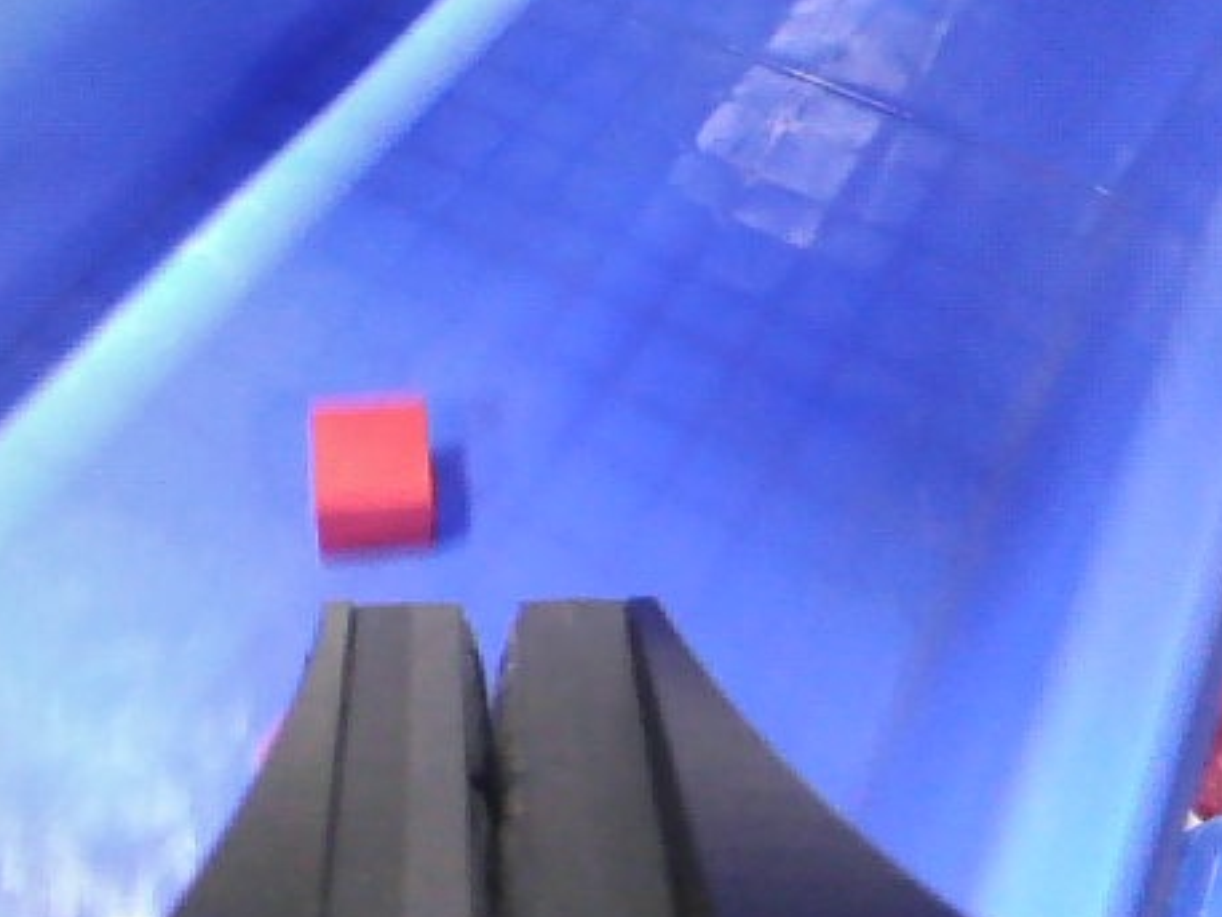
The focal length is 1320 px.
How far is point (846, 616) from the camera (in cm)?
40.3
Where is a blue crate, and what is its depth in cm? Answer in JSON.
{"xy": [782, 431], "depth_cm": 44.7}
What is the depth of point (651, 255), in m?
0.498
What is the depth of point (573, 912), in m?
0.080
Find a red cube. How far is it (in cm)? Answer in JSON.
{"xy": [370, 474], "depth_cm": 39.7}
